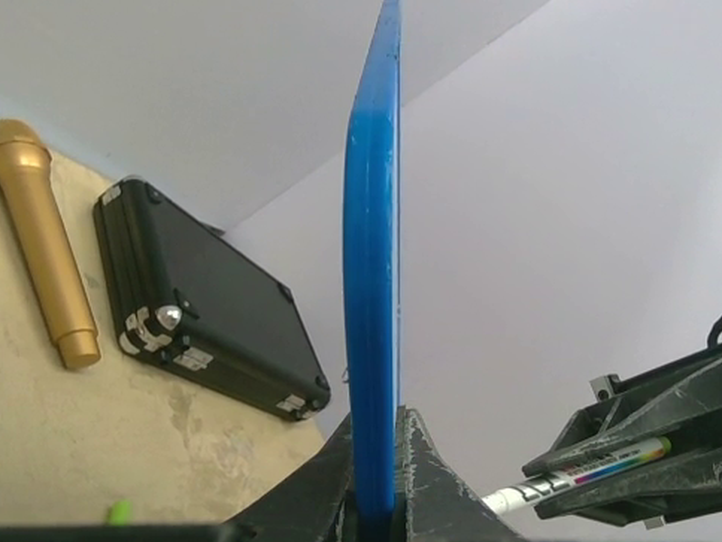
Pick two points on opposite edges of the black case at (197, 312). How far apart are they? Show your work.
Physical size: about 31.1 cm
Edge pixels: (99, 239), (322, 406)
Size in the image = sqrt((322 - 99)^2 + (406 - 239)^2) = 279 px
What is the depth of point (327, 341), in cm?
88.9
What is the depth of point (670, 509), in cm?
27.5
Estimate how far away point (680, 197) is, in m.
0.801
